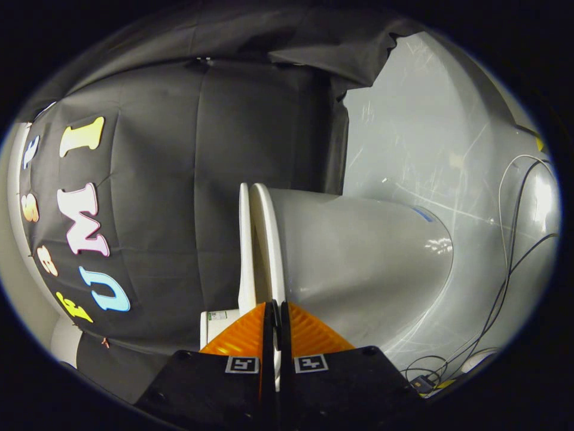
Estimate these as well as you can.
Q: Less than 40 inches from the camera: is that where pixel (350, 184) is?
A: yes
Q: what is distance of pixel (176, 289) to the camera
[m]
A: That's 0.705 meters.
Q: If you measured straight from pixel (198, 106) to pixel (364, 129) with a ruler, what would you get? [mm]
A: My estimate is 571 millimeters.
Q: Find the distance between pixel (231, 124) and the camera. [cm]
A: About 60.1 centimeters from the camera.
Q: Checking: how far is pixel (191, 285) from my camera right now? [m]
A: Close to 0.720 meters.
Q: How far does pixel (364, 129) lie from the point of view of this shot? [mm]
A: About 540 millimeters.
